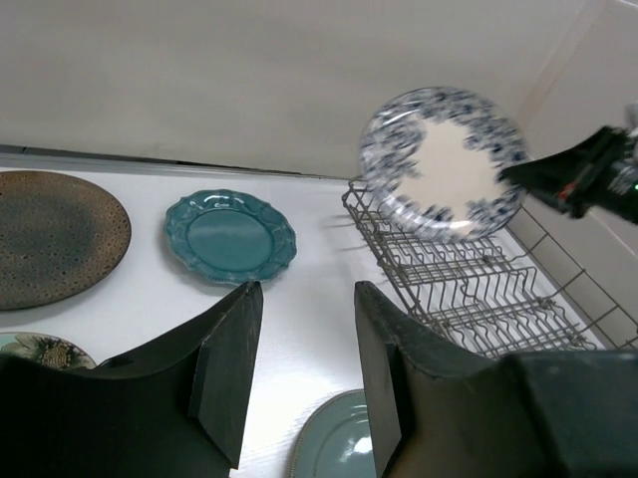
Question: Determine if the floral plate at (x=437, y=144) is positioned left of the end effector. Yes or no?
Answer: No

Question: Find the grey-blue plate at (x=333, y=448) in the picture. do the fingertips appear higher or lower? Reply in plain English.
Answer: In the picture, the fingertips appear higher than the grey-blue plate at (x=333, y=448).

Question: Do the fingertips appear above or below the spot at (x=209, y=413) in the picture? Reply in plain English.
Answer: The fingertips appear above the spot at (x=209, y=413) in the picture.

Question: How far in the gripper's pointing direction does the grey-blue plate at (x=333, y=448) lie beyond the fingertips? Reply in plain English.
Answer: 1.6 centimetres along the approach axis.

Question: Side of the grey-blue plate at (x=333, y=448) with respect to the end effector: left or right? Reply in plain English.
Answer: Right.

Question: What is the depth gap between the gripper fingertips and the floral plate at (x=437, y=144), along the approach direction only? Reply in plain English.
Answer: Still 34.2 centimetres.

